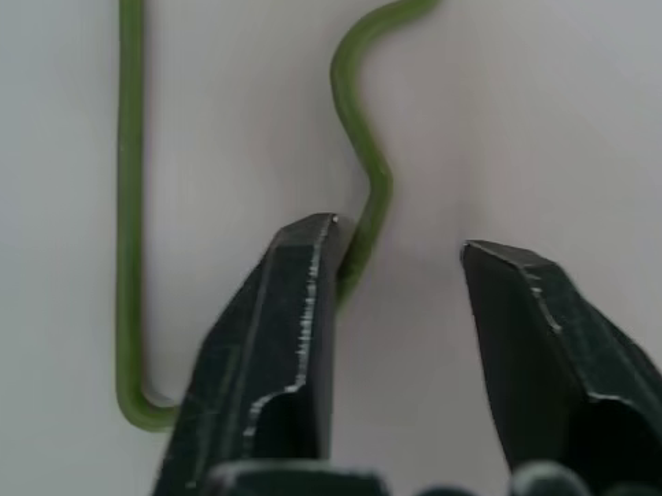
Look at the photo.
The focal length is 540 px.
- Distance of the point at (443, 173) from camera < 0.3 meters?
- yes
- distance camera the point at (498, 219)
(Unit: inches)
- ~5 inches
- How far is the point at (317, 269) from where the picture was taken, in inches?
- ~3 inches
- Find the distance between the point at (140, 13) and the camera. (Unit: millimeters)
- ~114 millimeters
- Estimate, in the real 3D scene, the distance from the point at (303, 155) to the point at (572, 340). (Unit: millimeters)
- ~73 millimeters
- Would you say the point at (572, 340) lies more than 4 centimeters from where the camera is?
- yes
